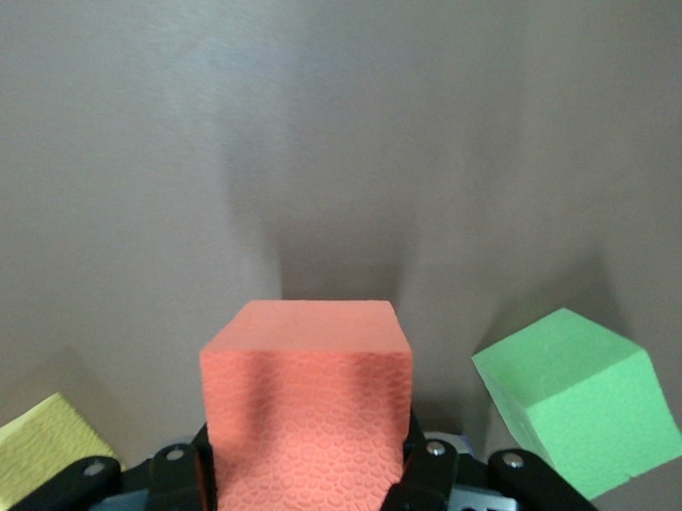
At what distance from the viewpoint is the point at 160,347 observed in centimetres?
22.0

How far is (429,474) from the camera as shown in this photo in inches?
4.00

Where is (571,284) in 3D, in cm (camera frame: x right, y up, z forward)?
(13.0, -1.6, 23.4)

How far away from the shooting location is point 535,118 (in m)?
0.212

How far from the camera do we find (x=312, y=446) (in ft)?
0.375

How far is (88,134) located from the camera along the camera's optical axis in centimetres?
19.5

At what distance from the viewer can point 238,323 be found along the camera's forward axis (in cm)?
14.0

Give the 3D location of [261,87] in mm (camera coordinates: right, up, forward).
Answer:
(-39, 82, 197)

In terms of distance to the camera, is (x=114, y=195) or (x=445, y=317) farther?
(x=445, y=317)

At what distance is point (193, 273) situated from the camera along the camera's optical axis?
8.40 inches

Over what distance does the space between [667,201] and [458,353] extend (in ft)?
0.472

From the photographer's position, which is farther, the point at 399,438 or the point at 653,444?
the point at 653,444

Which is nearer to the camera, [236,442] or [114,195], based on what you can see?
[236,442]

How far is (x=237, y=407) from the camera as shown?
0.113 metres

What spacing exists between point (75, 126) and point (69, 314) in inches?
3.73

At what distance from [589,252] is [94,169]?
265 millimetres

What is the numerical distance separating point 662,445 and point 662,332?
0.086 meters

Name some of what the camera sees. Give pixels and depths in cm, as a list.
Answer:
- green block (575, 399): 18.1 cm
